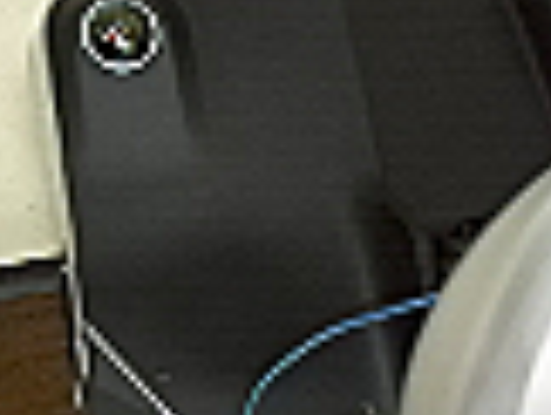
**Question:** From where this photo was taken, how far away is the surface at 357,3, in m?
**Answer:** 0.523 meters

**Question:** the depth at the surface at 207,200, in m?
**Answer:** 0.434 meters

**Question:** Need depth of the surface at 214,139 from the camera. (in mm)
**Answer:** 442 millimeters

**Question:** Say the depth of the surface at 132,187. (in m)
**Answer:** 0.428 meters

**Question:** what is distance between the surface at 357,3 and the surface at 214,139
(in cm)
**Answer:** 19.0 centimeters

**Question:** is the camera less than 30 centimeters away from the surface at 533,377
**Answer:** Yep

